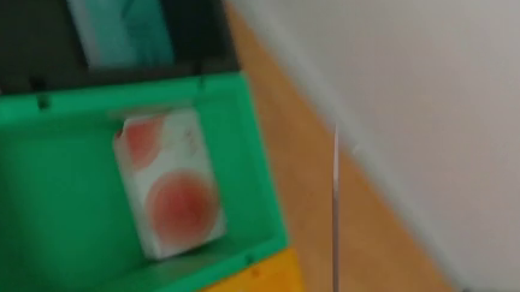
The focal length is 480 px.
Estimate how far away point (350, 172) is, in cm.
49.7
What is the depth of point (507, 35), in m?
0.356
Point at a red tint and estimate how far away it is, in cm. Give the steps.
Pixel: (182, 201)
Edges: (166, 174), (200, 243)
Apparent size = √((200 − 166)² + (243 − 174)²) = 77 px
Actual size ≈ 5.3 cm
Distance from the camera = focal length × actual size / apparent size = 480 × 5.3 / 77 = 33.0 cm
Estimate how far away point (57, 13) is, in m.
0.300
